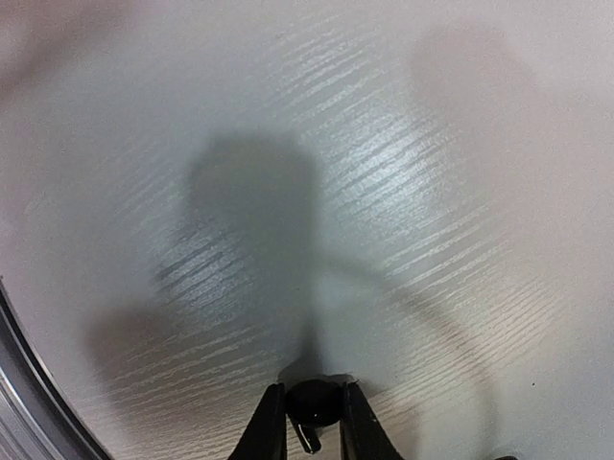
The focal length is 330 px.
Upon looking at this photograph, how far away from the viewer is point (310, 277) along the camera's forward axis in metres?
0.091

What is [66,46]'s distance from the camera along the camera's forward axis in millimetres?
85

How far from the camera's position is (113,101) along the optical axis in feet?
0.284

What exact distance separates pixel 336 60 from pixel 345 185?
1.41 inches

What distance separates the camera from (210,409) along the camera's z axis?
0.097 metres

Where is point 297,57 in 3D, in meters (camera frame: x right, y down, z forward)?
(-0.003, -0.048, 0.084)

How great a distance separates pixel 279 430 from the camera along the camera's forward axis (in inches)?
2.94

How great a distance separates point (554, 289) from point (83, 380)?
0.582 ft

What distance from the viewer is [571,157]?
84 millimetres

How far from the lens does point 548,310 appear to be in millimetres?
90

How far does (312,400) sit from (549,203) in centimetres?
9.7

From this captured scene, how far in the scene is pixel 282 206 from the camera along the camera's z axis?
89 millimetres

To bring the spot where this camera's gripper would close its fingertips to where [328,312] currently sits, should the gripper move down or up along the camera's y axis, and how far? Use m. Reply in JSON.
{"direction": "up", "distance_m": 0.029}

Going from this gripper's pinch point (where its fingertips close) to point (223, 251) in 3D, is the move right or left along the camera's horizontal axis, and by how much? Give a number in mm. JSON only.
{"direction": "left", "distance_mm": 25}

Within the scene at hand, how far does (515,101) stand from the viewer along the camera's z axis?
0.083 m

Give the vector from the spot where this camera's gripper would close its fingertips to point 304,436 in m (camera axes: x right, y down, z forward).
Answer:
(-0.002, 0.016, 0.001)

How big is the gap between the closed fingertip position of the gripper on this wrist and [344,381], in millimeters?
11

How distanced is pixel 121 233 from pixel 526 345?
0.458 feet

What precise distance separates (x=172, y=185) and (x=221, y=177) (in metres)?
0.015

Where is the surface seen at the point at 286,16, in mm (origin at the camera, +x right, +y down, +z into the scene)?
(-6, -62, 82)

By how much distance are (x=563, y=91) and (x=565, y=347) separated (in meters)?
0.092

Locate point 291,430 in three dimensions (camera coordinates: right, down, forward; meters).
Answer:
(-0.006, 0.068, 0.097)
